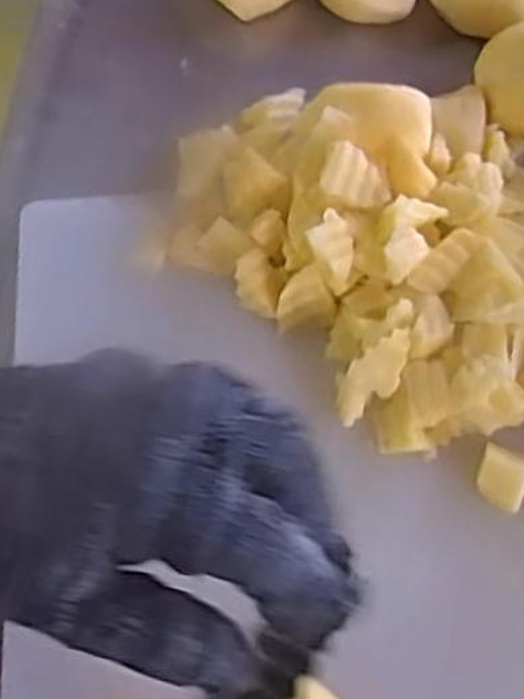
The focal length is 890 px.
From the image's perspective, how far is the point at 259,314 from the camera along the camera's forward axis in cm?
41.7

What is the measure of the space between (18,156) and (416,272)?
0.221m

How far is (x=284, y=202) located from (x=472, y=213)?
0.292 ft

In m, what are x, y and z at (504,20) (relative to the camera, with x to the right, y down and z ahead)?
(0.137, -0.186, 0.478)

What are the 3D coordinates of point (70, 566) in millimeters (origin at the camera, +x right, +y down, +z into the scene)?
(-47, 54, 234)

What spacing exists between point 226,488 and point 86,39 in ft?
1.177

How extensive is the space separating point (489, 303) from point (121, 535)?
21.4 cm

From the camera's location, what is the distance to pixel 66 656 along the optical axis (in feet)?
1.188

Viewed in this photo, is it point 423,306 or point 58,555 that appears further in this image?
point 423,306

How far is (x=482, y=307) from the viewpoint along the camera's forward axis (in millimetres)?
386

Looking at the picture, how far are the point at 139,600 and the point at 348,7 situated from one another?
1.226 feet

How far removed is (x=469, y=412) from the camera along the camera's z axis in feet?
1.262

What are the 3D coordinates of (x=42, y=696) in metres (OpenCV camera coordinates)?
(-0.082, 0.131, 0.357)

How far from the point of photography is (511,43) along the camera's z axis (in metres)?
0.455

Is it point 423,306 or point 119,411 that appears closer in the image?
point 119,411

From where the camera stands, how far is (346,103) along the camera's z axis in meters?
0.414

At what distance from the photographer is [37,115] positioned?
488 mm

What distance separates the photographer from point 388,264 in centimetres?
39.2

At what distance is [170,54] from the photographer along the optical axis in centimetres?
50.5

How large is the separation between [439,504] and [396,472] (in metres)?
0.023
